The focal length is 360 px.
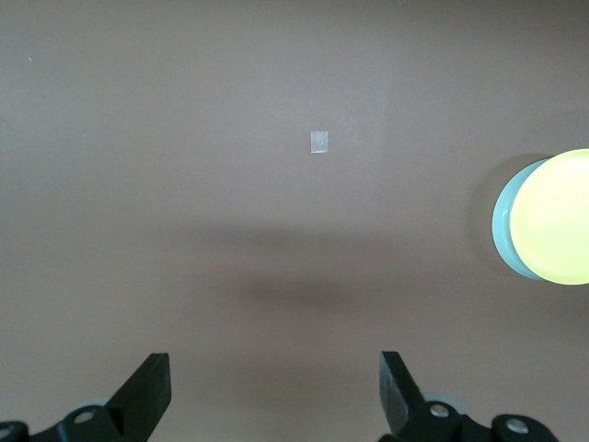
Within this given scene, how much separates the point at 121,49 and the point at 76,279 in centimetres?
34.7

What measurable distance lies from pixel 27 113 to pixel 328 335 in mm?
550

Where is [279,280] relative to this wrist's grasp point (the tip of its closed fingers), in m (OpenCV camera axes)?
(-0.017, 0.021, 0.373)

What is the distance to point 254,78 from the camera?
0.49 meters

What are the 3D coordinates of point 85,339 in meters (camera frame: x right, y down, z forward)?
(-0.338, 0.182, 0.562)

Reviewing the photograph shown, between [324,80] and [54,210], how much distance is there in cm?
44.2

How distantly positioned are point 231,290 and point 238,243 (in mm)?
74

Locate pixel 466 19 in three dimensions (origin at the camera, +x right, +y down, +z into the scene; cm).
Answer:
(22.6, -27.5, 47.4)

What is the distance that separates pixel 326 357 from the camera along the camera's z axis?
55.3cm

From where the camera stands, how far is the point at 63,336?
22.17 inches

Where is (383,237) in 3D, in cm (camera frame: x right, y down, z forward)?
(12.6, 1.8, 52.2)

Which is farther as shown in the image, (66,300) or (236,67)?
(66,300)

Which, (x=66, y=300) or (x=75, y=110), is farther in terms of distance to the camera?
(x=66, y=300)

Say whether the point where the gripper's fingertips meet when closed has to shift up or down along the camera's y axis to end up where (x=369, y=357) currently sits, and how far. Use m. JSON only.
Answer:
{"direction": "down", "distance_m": 0.143}

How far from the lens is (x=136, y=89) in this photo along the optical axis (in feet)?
1.64

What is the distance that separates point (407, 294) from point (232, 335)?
0.28m

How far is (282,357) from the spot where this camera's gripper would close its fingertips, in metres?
0.42

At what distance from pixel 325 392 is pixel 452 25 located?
22.25 inches

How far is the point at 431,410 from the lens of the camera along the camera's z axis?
10.4cm

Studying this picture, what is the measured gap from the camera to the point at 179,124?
507 mm

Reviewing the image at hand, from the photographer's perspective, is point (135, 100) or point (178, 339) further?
point (178, 339)

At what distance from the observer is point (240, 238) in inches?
20.84

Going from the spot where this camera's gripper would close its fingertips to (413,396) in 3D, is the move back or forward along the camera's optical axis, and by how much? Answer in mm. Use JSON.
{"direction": "back", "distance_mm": 50}

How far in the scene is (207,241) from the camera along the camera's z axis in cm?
53.2

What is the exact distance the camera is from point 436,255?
1.721 ft
